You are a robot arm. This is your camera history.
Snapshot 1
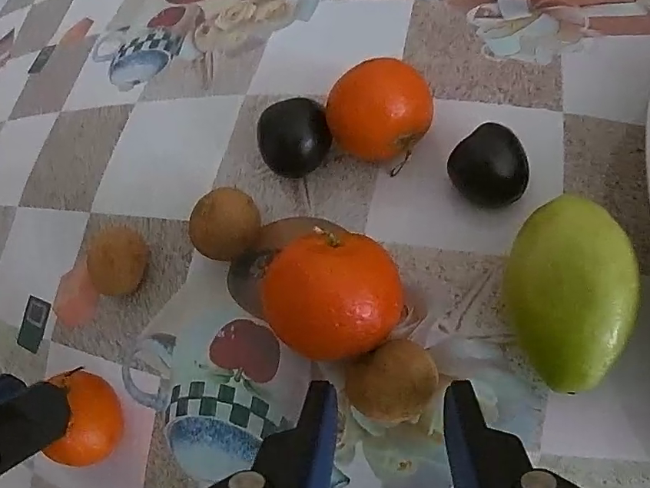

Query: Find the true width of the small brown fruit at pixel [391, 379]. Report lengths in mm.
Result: Approximately 27mm
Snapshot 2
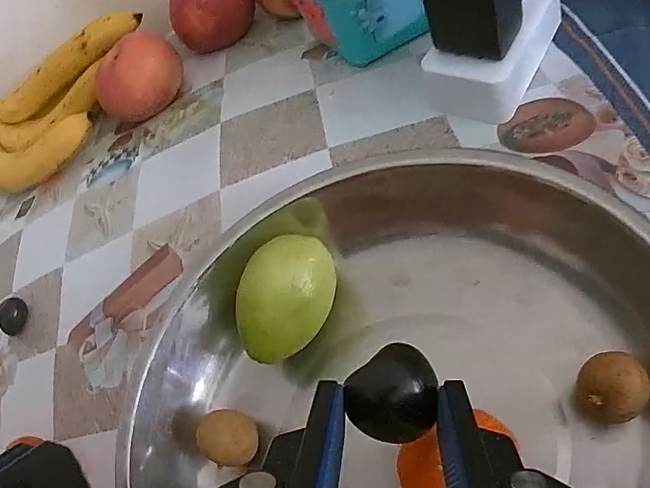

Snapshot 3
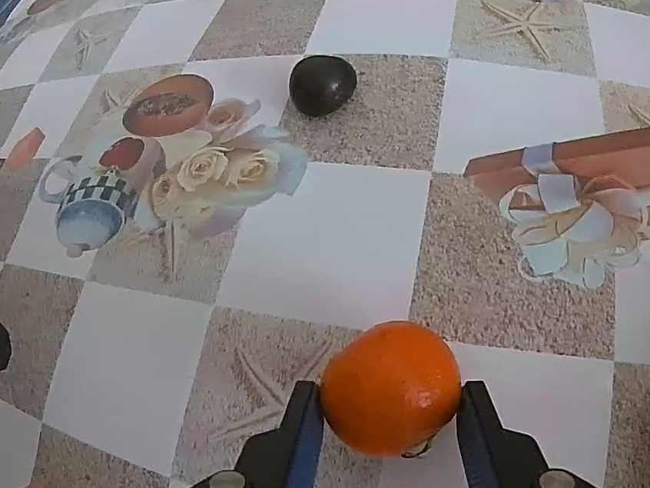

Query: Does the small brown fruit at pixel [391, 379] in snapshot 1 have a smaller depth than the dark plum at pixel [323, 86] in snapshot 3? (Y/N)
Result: Y
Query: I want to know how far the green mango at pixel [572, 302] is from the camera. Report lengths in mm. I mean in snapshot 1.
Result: Approximately 111mm
